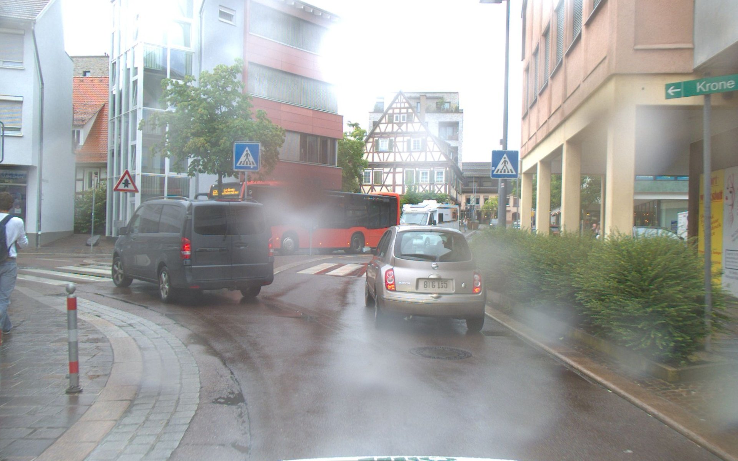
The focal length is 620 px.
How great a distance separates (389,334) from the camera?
862 cm

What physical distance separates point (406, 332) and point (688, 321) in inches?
148

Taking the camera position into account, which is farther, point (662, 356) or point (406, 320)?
point (406, 320)

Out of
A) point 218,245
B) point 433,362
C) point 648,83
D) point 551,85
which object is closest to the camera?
point 433,362

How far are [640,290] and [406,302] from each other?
3.17 meters

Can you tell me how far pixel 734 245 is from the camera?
1152 cm

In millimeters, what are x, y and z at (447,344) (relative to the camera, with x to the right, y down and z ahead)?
(1078, 1495, 8543)

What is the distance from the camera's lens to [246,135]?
65.7ft

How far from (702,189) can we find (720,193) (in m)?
0.87

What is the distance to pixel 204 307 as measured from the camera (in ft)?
35.5

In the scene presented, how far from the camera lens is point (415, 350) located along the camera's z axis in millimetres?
7960

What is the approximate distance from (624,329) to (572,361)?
69 centimetres

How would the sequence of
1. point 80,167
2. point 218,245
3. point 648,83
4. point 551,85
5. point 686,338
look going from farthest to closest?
point 80,167
point 551,85
point 218,245
point 648,83
point 686,338

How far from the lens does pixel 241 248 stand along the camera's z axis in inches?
435

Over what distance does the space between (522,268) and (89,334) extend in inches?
268

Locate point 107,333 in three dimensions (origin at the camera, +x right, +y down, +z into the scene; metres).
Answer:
(-2.31, 0.87, 5.52)

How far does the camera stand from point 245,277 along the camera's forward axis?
11.3 meters

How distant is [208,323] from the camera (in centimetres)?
1080

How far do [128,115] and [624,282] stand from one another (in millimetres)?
28970

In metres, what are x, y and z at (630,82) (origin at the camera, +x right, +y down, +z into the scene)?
(4.00, -2.16, 9.46)

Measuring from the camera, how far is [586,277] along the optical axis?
7414 millimetres

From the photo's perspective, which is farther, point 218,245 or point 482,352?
point 218,245

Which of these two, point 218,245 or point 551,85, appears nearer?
point 218,245
